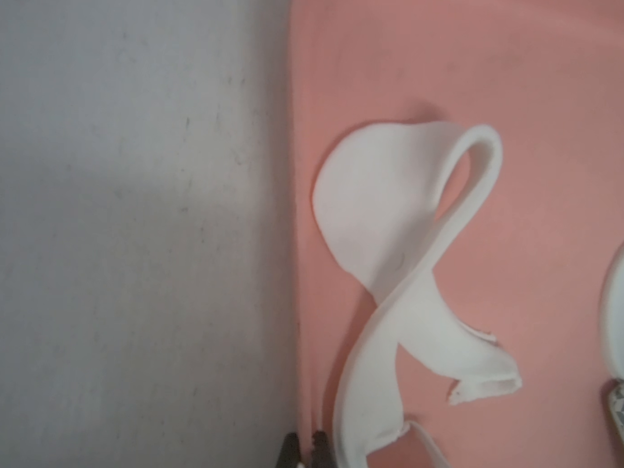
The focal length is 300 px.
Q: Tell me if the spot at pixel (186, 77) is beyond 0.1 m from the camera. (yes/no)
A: No
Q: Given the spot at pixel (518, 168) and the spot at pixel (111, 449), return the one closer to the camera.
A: spot at pixel (111, 449)
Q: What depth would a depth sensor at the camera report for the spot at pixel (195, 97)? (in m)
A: 0.085
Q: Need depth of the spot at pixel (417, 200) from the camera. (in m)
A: 0.102
